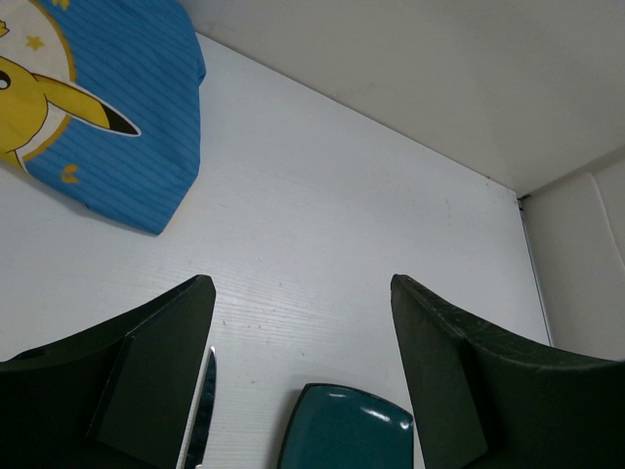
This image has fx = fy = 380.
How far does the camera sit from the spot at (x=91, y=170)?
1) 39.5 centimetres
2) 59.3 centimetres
1
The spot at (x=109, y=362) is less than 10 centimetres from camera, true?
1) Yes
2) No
1
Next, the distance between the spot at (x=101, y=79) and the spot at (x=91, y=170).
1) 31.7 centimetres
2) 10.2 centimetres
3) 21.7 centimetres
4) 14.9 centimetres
2
